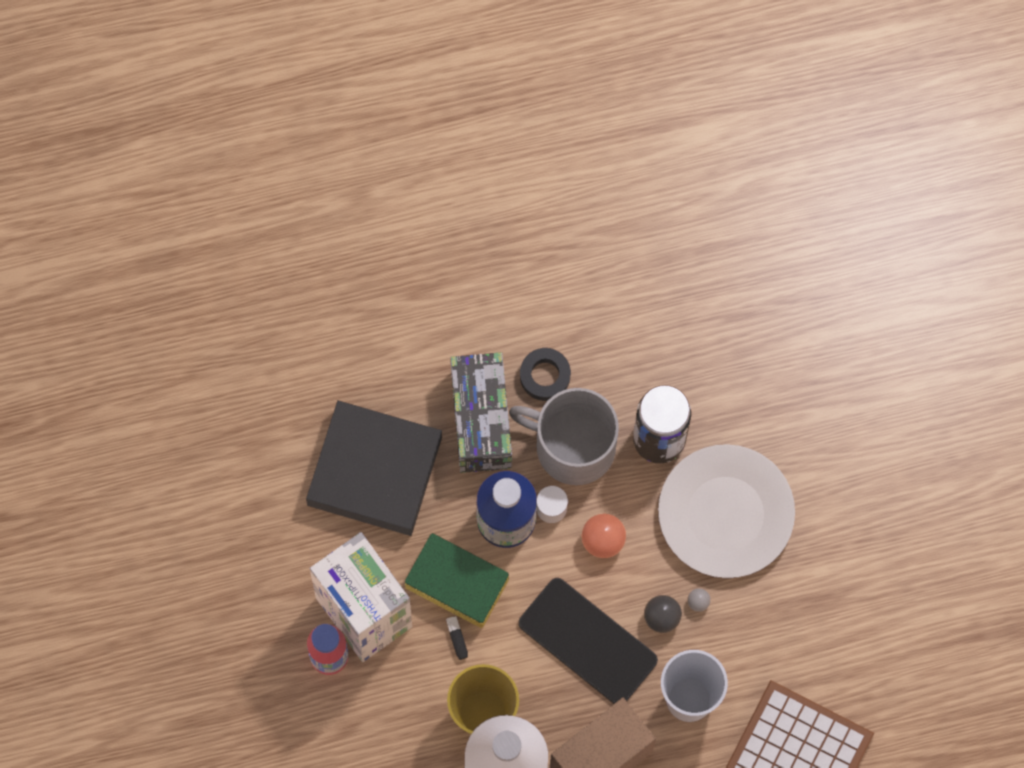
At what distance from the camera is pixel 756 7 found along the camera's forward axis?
4542mm

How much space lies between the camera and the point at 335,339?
4.437m

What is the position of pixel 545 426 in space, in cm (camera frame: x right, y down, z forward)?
(3.8, 4.8, 440.9)

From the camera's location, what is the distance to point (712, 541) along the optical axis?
14.358ft

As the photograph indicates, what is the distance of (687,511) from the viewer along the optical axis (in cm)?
438.5

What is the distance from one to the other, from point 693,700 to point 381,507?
0.411 m

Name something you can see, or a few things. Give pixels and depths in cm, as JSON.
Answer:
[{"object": "bottle", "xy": [327, 649], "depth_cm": 423.3}, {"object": "ball", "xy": [699, 600], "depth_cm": 433.7}]

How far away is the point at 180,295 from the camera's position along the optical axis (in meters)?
4.449

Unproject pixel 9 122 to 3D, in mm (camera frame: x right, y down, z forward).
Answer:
(-584, -304, 4500)

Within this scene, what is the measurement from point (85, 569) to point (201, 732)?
229 millimetres

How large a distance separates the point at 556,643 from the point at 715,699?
0.194 metres

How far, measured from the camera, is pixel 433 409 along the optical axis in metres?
4.417

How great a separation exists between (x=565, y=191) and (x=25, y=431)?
679 millimetres

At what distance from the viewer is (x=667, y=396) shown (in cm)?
428.0

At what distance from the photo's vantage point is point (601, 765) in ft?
13.838
